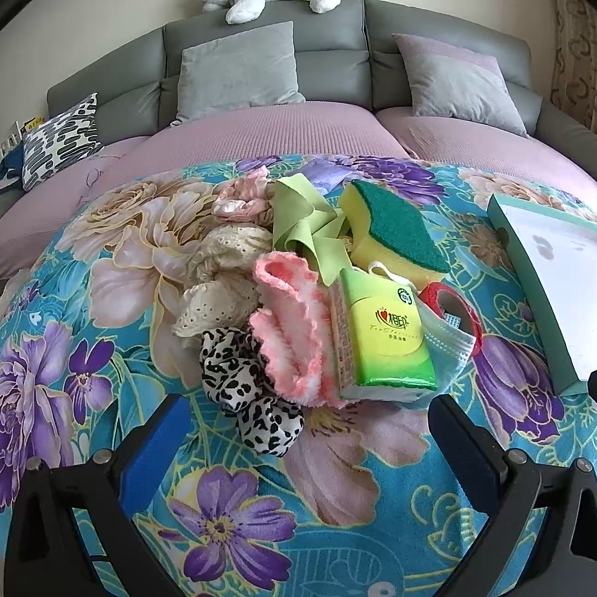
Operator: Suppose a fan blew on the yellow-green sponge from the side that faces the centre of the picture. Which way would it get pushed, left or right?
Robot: Right.
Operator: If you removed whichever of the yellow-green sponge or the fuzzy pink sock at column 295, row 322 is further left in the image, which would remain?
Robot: The yellow-green sponge.
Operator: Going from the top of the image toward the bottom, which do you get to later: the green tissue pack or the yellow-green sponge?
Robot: The green tissue pack.
